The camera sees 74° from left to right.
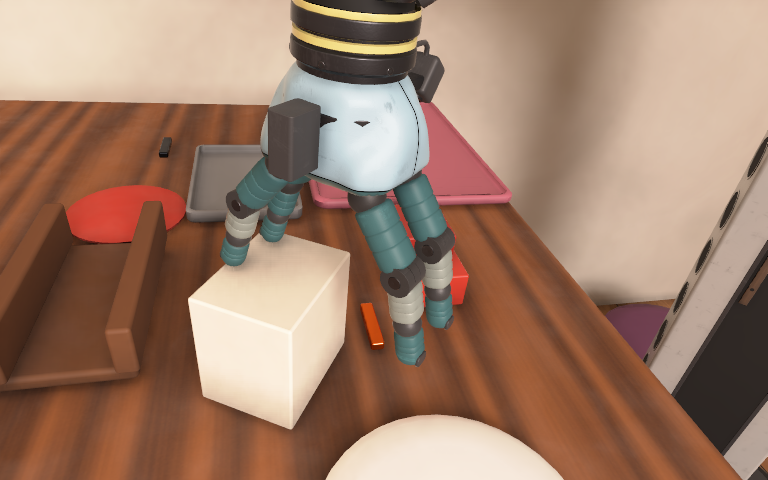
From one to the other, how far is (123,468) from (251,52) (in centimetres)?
90.3

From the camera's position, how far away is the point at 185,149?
673 millimetres

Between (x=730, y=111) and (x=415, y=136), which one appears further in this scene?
(x=730, y=111)

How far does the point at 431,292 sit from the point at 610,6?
1.134 metres

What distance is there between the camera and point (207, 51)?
40.02 inches

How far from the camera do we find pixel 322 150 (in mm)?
235

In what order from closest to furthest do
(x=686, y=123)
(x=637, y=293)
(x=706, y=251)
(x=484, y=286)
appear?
1. (x=484, y=286)
2. (x=706, y=251)
3. (x=686, y=123)
4. (x=637, y=293)

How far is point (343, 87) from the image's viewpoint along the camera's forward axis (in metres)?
0.224

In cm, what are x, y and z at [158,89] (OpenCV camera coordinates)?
(-46.0, -30.7, 103.6)

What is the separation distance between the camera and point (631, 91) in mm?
1294

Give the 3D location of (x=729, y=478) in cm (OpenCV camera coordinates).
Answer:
(23.3, 16.1, 34.2)

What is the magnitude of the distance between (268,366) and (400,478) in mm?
103

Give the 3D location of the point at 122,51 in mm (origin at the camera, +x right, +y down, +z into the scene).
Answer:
(-506, -364, 982)

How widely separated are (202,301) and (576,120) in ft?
3.998

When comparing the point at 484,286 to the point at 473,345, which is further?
the point at 484,286

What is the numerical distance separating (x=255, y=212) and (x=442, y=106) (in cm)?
96.6

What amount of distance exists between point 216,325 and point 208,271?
0.567 feet

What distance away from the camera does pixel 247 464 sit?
31.6cm

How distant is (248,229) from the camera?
0.310 metres

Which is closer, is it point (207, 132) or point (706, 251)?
point (207, 132)

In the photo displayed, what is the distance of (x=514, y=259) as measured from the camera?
535mm

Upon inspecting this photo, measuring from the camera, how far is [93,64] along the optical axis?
0.984m

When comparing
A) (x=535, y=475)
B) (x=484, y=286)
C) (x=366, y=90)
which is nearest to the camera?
(x=366, y=90)
